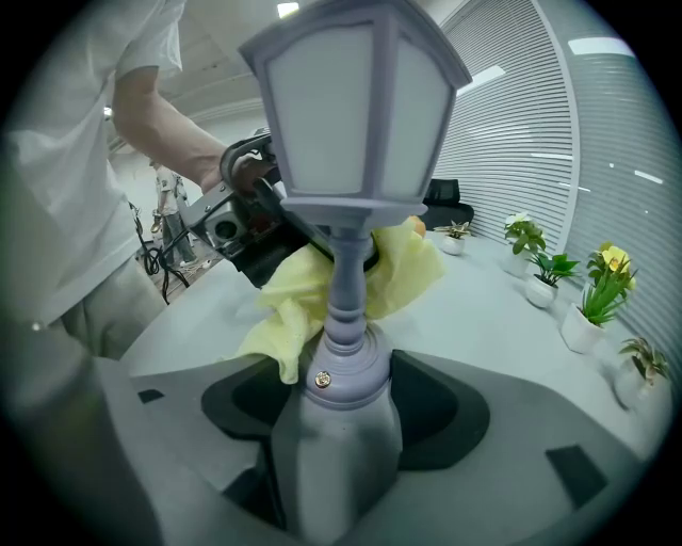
I need to know which is nearer the camera, the spot at (383, 320) or the spot at (229, 217). The spot at (229, 217)
How far off is the spot at (242, 167) from whoever took this picture? No need to be exact. 106 millimetres
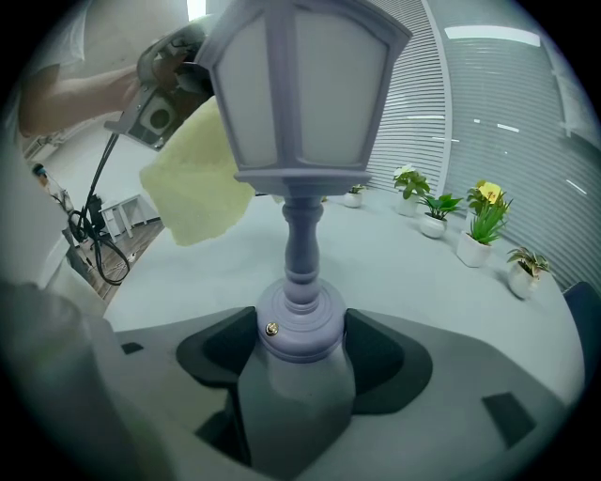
I need to know which is nearer the camera, the spot at (265, 239) or the spot at (313, 208). The spot at (313, 208)
How far off is the spot at (409, 267) from whoever took this picture? No need to be exact. 168 millimetres
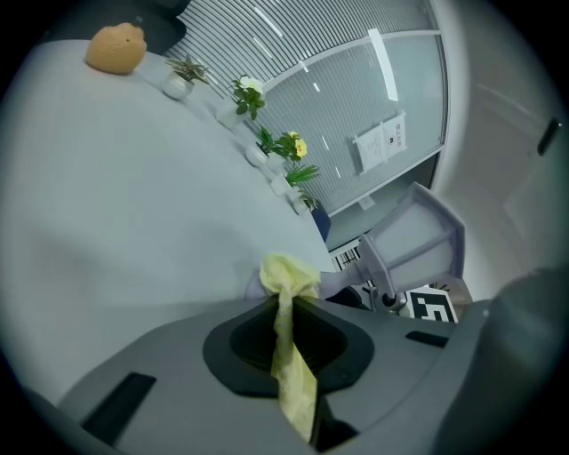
I need to know which is nearer the camera, the spot at (326, 179) or the spot at (212, 118). The spot at (212, 118)
How far off is the spot at (186, 155) from whoever took this picture? No need to be exact. 133 millimetres
